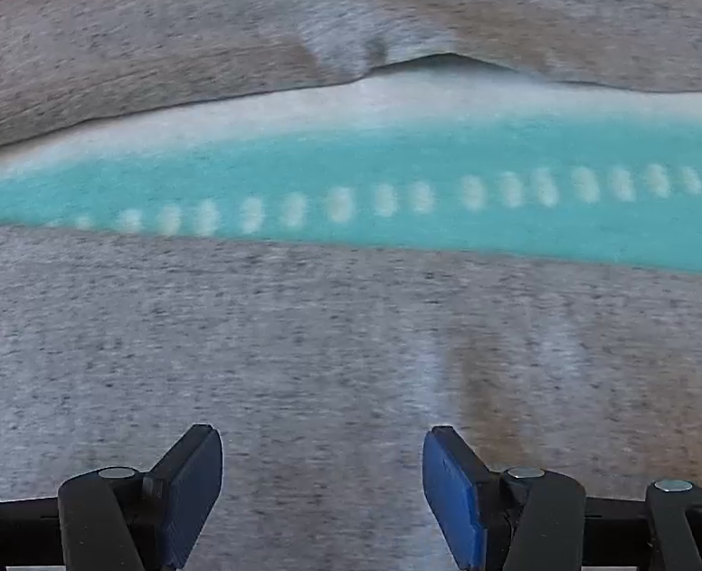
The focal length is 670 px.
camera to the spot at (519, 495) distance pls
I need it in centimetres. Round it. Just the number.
10

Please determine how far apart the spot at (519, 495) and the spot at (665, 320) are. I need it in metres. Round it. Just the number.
0.16

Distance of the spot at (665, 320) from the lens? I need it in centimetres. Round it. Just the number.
23

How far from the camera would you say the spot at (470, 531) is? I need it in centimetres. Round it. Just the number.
10

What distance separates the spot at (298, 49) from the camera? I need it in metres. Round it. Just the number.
0.29

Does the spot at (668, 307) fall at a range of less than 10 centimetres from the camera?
nope

